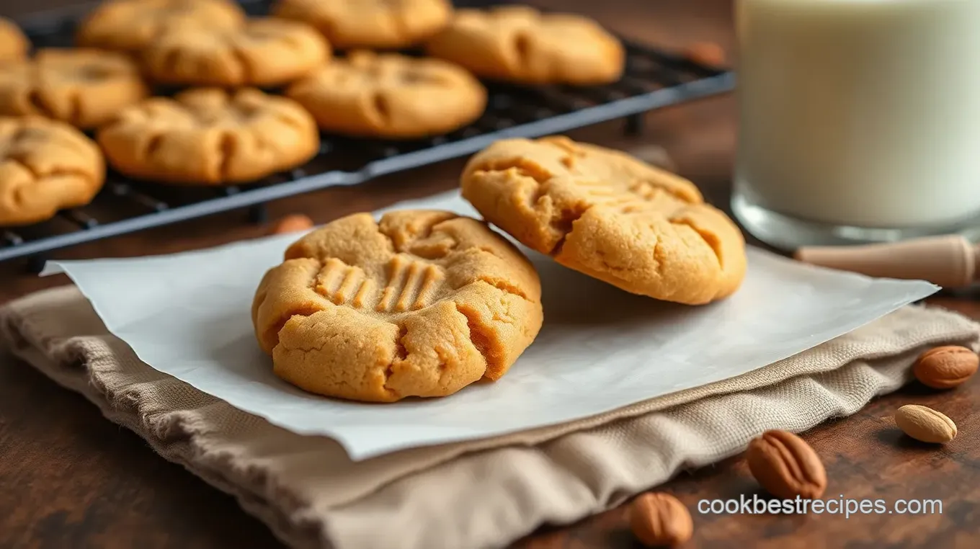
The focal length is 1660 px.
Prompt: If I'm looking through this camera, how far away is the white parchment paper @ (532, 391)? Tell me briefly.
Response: Roughly 0.393m from the viewpoint.

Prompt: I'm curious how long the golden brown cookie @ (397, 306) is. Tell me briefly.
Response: About 0.069m, I think.

